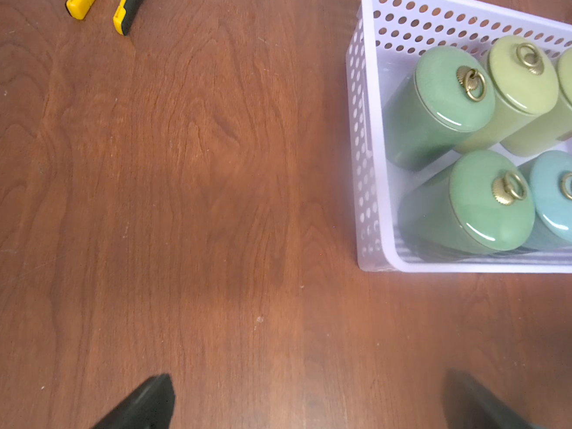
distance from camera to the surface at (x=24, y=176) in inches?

Looks like 10.1 inches.

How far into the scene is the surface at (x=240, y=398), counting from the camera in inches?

I'd say 9.4 inches.

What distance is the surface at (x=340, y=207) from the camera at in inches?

About 11.5 inches from the camera.

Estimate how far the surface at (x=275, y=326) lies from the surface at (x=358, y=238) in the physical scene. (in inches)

Around 4.2 inches, point to point.

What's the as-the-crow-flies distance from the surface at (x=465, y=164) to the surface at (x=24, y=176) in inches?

It comes to 14.1 inches.

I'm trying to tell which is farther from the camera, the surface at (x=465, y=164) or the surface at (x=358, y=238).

The surface at (x=358, y=238), by depth.

